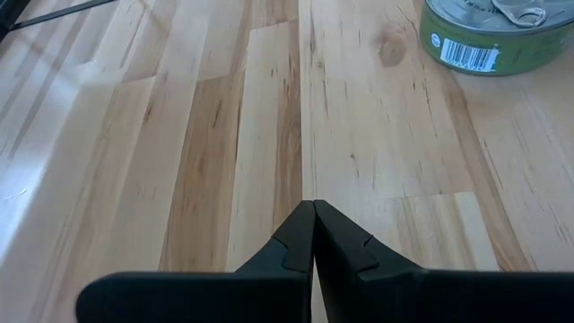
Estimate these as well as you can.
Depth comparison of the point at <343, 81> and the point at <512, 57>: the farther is the point at <343, 81>.
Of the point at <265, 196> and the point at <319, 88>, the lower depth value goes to the point at <265, 196>.
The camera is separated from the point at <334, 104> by 192 millimeters.
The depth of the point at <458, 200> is 144 millimeters.
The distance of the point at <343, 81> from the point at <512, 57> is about 94 millimeters.
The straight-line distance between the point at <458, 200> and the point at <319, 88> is 111 millimeters.
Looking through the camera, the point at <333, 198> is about 162 millimeters away.
